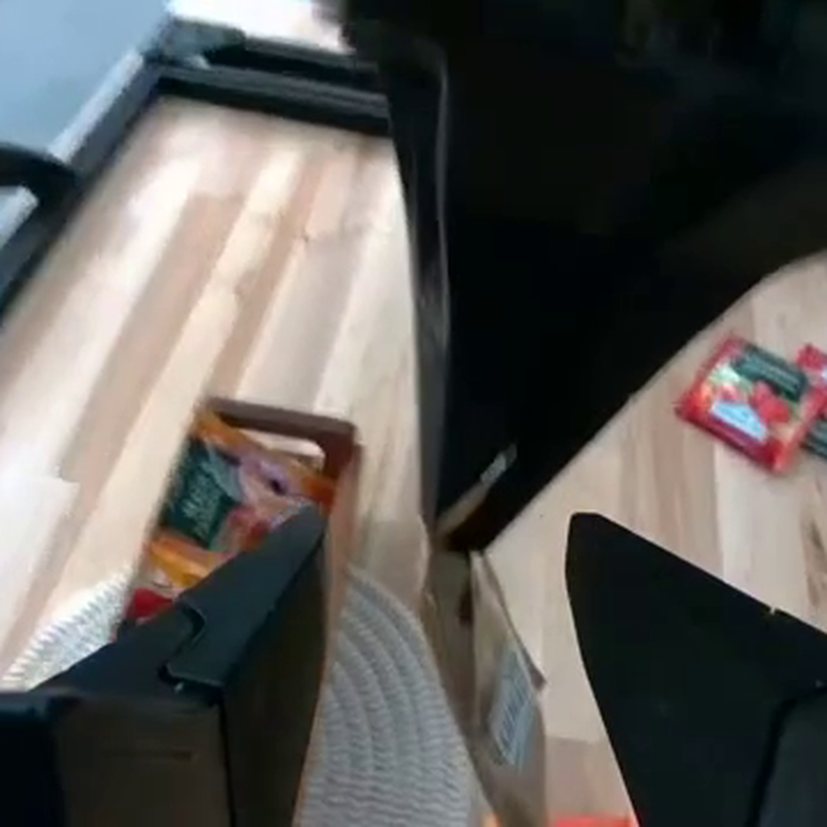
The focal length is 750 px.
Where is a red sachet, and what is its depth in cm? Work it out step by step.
Location: (752, 400)
Endpoints: (704, 369), (806, 432)
Size in the image = √((806 - 704)² + (432 - 369)²) = 120 px
Actual size ≈ 6.6 cm
Depth = focal length × actual size / size in the image = 750 × 6.6 / 120 = 41.2 cm
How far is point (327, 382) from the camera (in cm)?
41.7
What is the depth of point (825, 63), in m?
0.07
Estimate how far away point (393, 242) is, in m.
0.49
